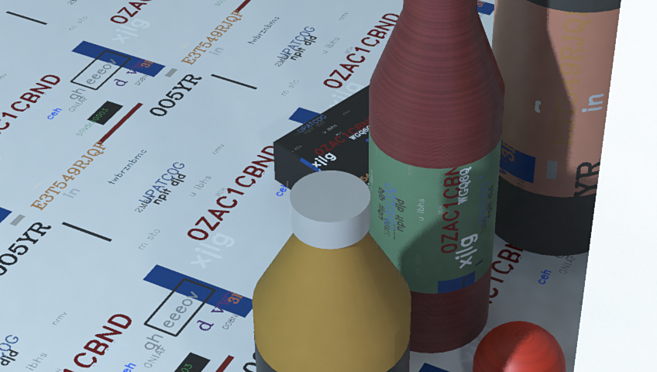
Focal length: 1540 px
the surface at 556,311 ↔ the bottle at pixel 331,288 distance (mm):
226
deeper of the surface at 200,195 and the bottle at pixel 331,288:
surface at 200,195
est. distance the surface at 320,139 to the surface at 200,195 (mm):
73
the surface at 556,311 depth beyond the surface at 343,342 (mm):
189
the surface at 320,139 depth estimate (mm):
832
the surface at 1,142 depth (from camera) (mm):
879
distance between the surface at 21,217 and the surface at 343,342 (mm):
307
